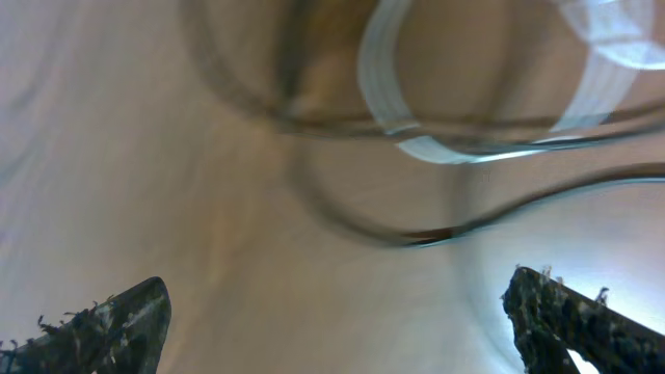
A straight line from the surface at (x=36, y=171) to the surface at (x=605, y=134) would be 457 mm long.
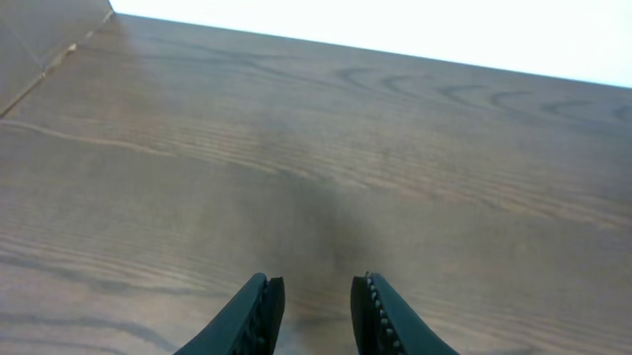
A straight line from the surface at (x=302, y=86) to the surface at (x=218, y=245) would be 328 mm long.
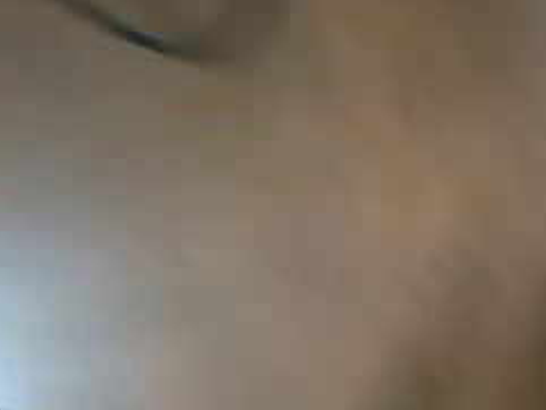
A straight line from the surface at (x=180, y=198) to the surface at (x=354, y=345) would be 89 mm long.
